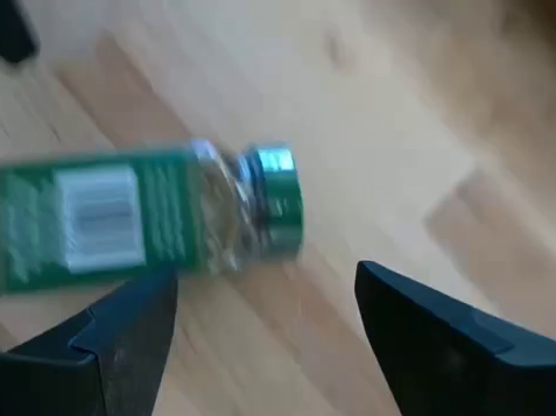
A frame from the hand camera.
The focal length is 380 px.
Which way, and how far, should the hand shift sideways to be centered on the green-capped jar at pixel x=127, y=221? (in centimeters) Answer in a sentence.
The lateral shift required before the jaws line up with the green-capped jar at pixel x=127, y=221 is 4.3 cm left.

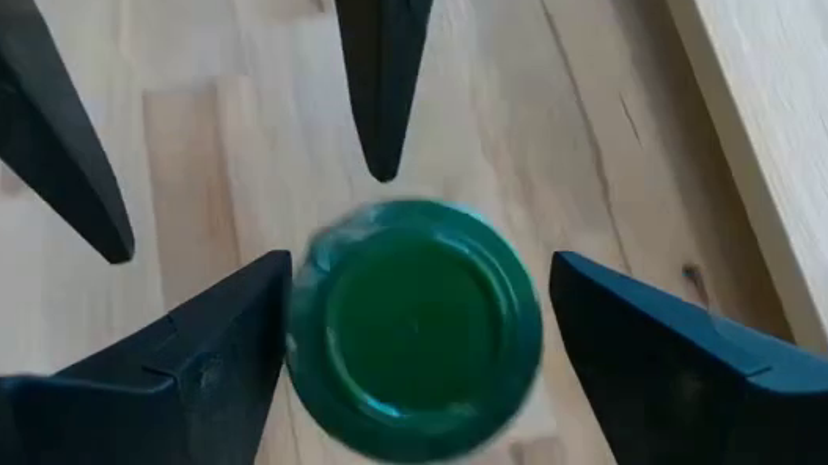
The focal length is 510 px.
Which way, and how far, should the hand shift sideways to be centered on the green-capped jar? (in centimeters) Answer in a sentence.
The lateral shift required before the jaws line up with the green-capped jar is 0.4 cm left.

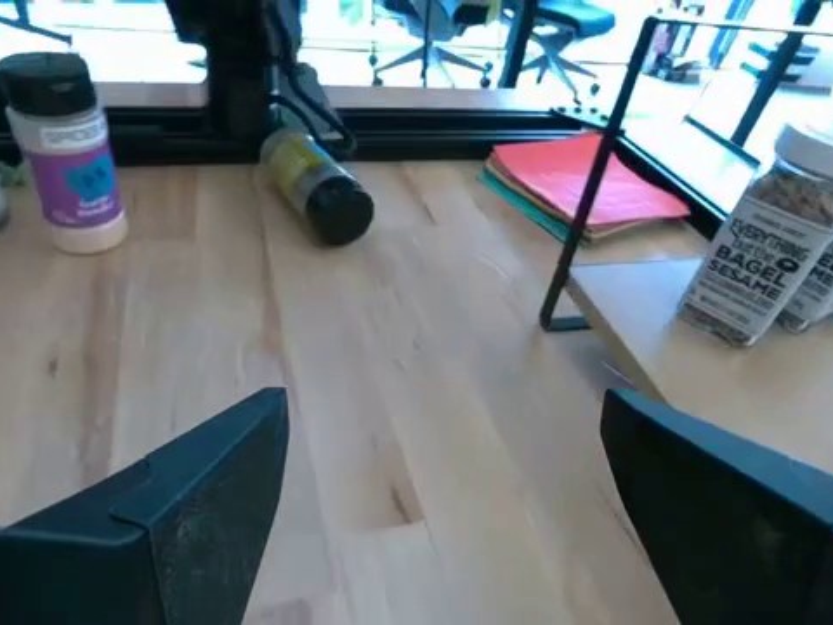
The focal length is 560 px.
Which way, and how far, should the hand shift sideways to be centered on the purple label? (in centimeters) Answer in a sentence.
The lateral shift required before the jaws line up with the purple label is 19.6 cm left.

